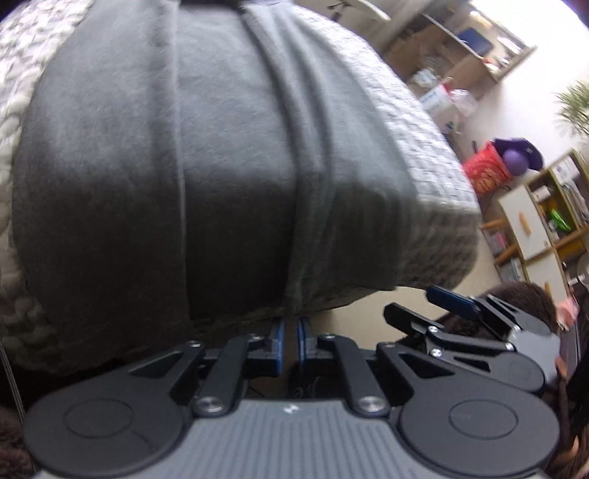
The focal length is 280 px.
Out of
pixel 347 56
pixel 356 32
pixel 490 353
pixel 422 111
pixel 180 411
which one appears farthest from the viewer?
pixel 356 32

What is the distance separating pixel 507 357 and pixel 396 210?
0.132 metres

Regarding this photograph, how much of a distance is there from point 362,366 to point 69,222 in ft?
0.384

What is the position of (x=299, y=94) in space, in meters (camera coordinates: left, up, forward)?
(-0.006, 0.111, 0.162)

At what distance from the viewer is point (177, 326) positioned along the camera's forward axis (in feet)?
0.447

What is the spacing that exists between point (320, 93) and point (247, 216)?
0.122m

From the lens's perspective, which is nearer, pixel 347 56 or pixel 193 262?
pixel 193 262

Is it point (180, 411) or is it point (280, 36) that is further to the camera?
point (280, 36)

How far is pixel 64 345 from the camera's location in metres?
0.098

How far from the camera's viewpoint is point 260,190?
0.415ft

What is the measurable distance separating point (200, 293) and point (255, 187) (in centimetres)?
6.1

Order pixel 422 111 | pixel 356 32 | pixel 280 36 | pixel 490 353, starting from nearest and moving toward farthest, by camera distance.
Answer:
pixel 490 353 < pixel 280 36 < pixel 422 111 < pixel 356 32

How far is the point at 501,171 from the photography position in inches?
48.22

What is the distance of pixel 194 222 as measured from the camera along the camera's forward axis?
0.114 metres

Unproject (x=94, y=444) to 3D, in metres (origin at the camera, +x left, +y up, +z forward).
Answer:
(0.039, -0.036, 0.035)

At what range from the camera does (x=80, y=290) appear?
0.300 ft

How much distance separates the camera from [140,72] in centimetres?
10.6

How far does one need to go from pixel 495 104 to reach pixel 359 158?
2046 millimetres

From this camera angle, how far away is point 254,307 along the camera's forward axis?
17.1 cm

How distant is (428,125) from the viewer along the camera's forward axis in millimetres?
312

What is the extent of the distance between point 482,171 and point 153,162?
1.781 metres

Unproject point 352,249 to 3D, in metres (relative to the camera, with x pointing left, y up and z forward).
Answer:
(-0.040, 0.007, 0.178)
